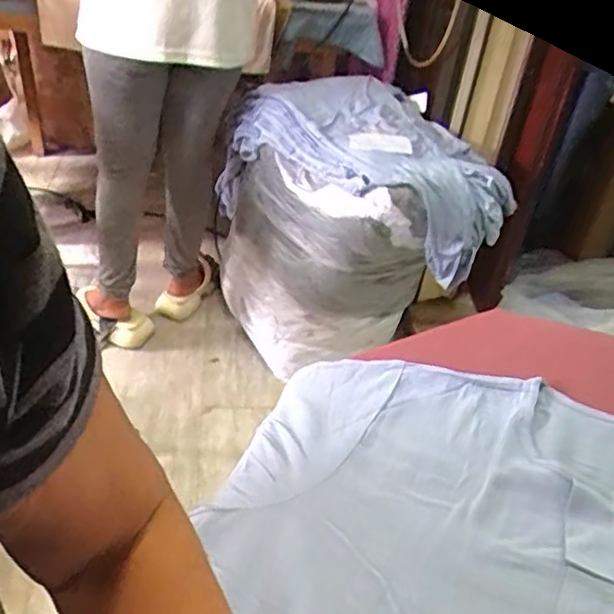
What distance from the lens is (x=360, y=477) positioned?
480 millimetres

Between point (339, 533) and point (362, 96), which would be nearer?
point (339, 533)

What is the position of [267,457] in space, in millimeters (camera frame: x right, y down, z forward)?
(-30, 113, 488)

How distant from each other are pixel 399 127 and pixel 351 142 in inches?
5.26

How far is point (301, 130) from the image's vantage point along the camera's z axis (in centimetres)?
144.4

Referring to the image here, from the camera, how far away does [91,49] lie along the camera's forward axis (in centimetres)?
130.1

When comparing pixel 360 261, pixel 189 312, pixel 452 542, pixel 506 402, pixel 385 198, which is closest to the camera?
pixel 452 542

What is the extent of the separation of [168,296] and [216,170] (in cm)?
37.6

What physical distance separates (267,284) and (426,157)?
1.634 feet

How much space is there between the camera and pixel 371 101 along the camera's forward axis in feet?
4.805

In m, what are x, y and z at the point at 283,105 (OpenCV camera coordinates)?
(-0.053, -0.448, 1.444)

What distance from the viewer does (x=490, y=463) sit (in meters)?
0.489

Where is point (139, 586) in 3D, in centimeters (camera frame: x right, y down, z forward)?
(-7.6, 12.7, 29.5)

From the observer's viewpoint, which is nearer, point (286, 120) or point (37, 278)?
point (37, 278)

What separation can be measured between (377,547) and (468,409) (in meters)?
0.157

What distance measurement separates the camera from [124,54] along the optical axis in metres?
1.298

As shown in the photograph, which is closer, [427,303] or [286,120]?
[286,120]

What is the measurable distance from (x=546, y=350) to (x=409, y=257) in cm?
85.0

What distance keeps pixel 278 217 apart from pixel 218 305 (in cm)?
41.7

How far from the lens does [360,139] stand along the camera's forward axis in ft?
4.724

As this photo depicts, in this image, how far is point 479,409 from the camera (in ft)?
1.770

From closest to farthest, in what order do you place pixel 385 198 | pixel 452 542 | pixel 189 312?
pixel 452 542 → pixel 385 198 → pixel 189 312

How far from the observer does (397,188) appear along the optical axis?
1.417 metres
